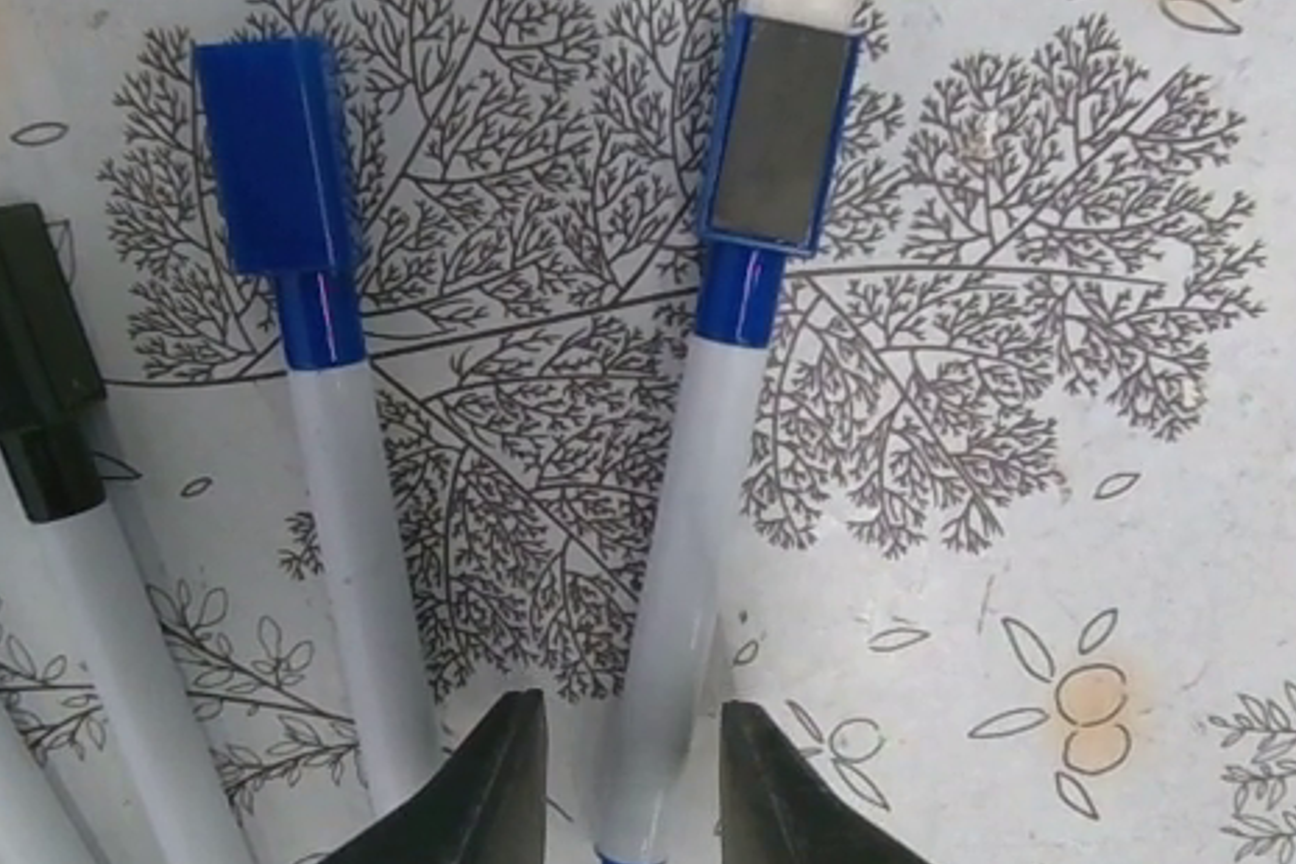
- In the image, which direction should the white pen seen at <787, 73> be nudged to increase its distance from the short blue plastic cap seen at <271, 79>, left or right?
[1] right
[2] left
- [1]
- If this picture were projected onto a translucent screen, which side would the short blue plastic cap seen at <271, 79> be on for someone watching from behind it: right or left?
[1] right
[2] left
- [1]
